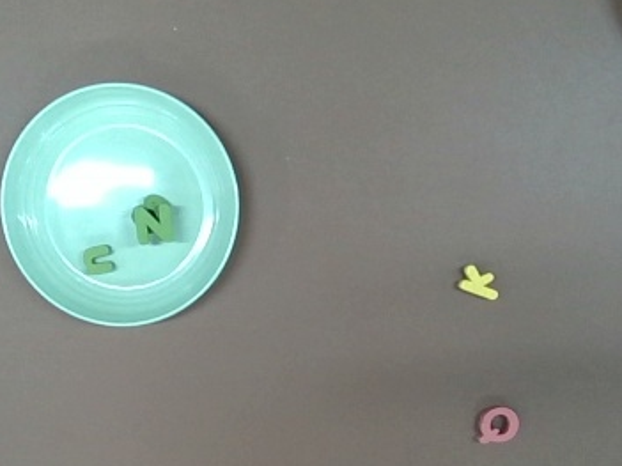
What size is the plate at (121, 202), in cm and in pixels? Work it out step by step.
Physical size ≈ 19.8 cm
Edge pixels: (119, 84), (119, 325)
Apparent size = 325 - 84 = 241 px
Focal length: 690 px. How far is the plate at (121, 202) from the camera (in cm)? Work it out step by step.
Depth = focal length * physical size / apparent size = 690 * 19.8 / 241 = 56.7 cm
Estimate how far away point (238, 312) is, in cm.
60.4
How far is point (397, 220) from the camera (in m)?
0.584
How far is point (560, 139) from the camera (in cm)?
56.8
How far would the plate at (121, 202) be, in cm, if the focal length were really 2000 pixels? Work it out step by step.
Depth = focal length * physical size / apparent size = 2000 * 19.8 / 241 = 164.3 cm
